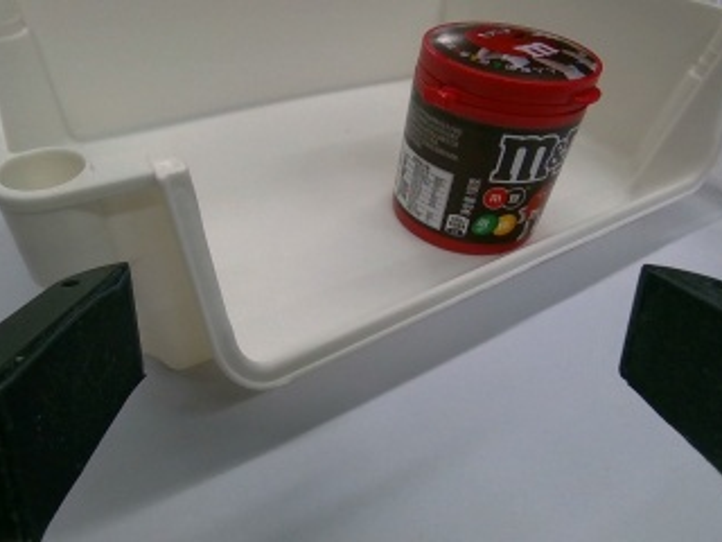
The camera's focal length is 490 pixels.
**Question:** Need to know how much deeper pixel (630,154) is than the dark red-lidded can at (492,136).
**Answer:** 9.5 cm

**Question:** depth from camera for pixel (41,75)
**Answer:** 22.0 cm

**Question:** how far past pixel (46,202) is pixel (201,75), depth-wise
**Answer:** 17.7 cm

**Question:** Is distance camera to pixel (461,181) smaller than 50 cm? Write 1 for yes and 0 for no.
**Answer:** 1

